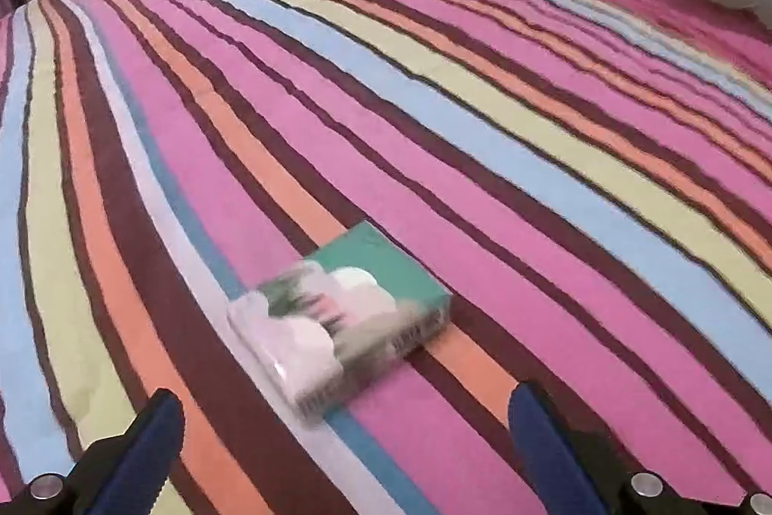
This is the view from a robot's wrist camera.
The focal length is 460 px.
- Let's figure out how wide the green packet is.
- 68 mm, roughly.
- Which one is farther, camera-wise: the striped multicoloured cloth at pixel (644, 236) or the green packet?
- The striped multicoloured cloth, by depth.
